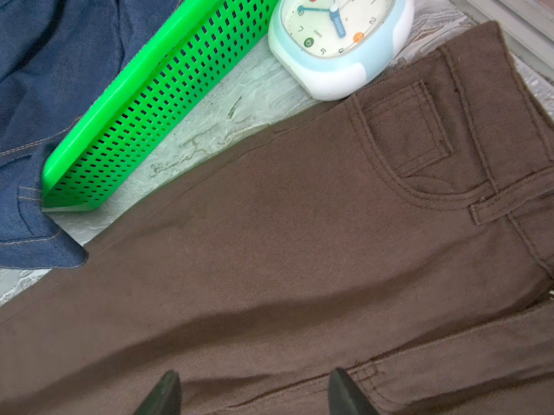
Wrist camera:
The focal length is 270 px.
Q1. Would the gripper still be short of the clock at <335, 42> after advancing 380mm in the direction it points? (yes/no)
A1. No

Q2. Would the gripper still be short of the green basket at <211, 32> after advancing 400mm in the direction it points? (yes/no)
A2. No

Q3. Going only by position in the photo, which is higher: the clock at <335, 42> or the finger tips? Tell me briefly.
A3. The clock at <335, 42> is higher in the photo.

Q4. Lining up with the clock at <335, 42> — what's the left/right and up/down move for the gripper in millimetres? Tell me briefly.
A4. 67mm to the right and 118mm up.

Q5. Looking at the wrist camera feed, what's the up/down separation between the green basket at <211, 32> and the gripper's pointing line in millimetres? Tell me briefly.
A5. 124mm up.

